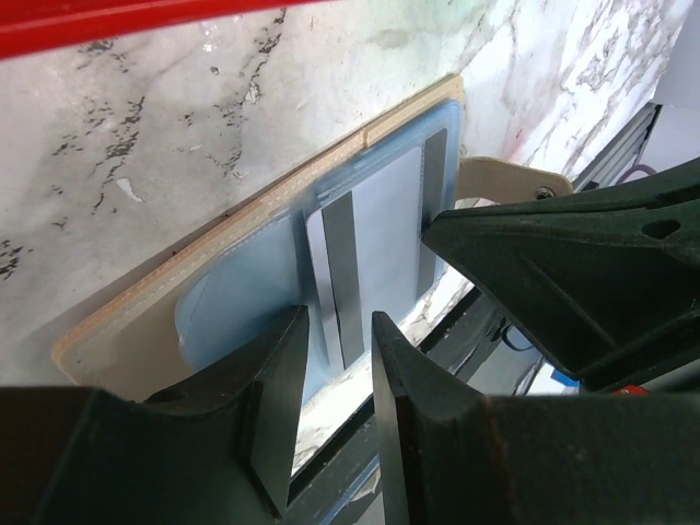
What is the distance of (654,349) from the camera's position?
13.9 cm

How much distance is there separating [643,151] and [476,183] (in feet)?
1.862

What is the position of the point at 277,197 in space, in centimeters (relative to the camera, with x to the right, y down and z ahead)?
(-2.1, -1.9, 11.9)

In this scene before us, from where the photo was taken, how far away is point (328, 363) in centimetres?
17.3

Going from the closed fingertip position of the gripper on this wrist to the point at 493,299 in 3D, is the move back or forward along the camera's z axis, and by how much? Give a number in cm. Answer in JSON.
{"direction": "forward", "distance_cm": 2.7}

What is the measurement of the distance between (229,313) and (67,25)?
7.4 centimetres

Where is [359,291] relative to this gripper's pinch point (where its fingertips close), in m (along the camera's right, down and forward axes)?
(0.009, -0.010, 0.014)

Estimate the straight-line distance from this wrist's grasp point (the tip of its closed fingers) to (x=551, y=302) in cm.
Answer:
8.3

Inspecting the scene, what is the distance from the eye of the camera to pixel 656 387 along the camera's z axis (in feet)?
0.459

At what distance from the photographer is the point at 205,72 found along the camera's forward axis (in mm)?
90

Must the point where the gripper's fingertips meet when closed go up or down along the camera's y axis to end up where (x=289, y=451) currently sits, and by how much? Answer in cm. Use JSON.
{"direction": "down", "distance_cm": 2.9}

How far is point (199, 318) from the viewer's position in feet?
0.370

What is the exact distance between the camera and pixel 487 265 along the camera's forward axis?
0.555 feet

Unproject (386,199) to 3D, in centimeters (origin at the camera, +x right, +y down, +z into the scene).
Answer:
(1.2, -2.4, 14.9)

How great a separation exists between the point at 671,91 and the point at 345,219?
625 mm

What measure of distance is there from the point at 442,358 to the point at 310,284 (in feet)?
0.691

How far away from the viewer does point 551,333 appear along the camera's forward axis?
0.549ft

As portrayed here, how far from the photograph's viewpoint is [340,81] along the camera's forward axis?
12.1 cm

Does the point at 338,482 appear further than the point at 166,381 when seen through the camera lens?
Yes

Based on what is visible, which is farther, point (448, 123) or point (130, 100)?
point (448, 123)

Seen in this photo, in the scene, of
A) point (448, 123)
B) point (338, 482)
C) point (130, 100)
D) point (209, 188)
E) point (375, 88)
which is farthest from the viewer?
point (338, 482)

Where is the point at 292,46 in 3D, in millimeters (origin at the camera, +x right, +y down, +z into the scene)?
(-15, -54, 104)

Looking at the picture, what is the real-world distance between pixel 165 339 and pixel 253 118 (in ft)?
0.194

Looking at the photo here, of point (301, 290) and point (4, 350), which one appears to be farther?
point (301, 290)

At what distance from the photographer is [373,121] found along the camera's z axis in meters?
0.141

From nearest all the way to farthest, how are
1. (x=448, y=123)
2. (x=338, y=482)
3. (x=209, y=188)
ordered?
1. (x=209, y=188)
2. (x=448, y=123)
3. (x=338, y=482)
